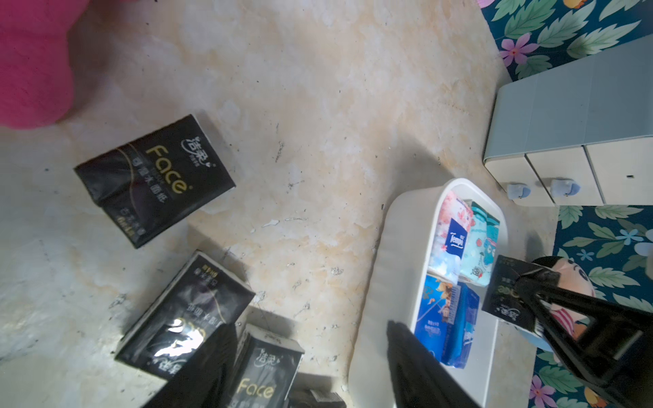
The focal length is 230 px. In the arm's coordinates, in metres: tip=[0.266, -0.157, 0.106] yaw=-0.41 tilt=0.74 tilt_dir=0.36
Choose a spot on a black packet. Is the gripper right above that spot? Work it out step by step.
Black packet: pixel (266, 367)
Going straight down, the gripper lands at: (248, 278)
Offset right in the image ≈ 0.006 m
Offset up in the image ≈ -0.053 m
Image right, in the arm's axes = (cos(yaw), sin(yaw)) = (cos(-0.41), sin(-0.41)) = (0.917, -0.399)
Image up, in the arm's axes = (-sin(yaw), cos(yaw)) = (0.399, 0.917)
Move = offset right × image right + offset up × image up = 0.006 × (0.917, -0.399) + (-0.053) × (0.399, 0.917) = (-0.016, -0.051) m
New position = tip + move = (0.266, -0.157) + (-0.016, -0.051) = (0.250, -0.208) m
Length of the move = √((-0.016)² + (-0.051)²) = 0.053 m
Lined up (within 0.02 m)? 0.053 ≥ 0.02, so no
